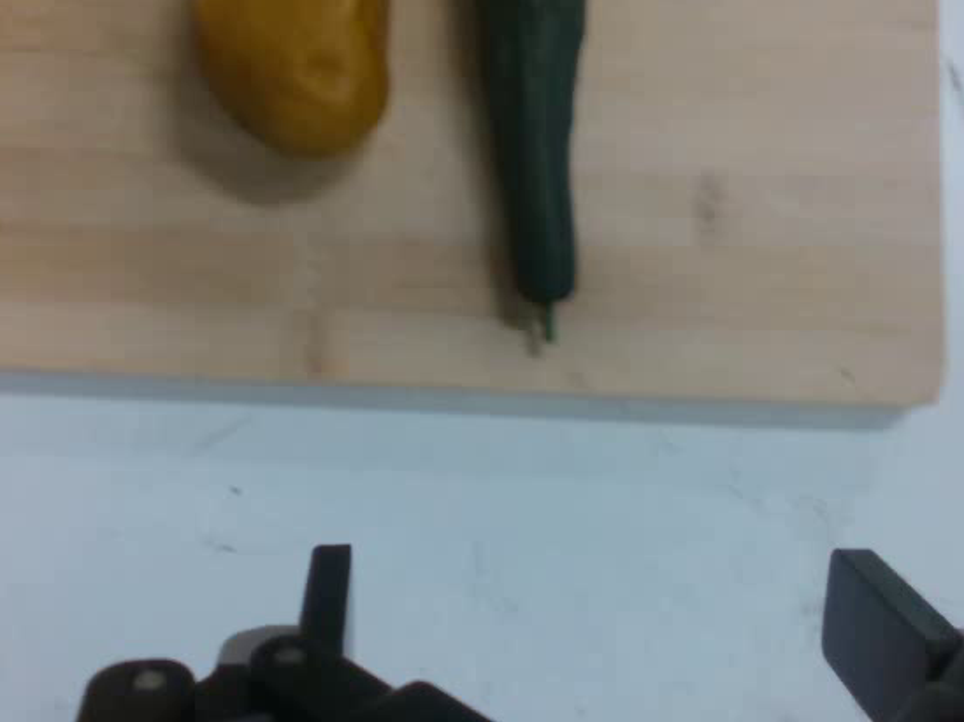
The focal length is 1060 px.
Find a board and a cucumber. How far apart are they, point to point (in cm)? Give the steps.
Board: pixel (109, 229), depth: about 33.3 cm
Cucumber: pixel (532, 123), depth: about 30.6 cm
Difference across the image: about 13.2 cm
Depth difference = 33.3 - 30.6 = 2.7 cm
Total distance = sqrt(difference across the image^2 + depth difference^2) = sqrt(13.2^2 + 2.7^2) = 13.5 cm
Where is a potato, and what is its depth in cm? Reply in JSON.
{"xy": [292, 55], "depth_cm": 28.6}
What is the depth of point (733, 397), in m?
0.322
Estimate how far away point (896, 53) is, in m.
0.330
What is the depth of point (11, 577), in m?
0.327
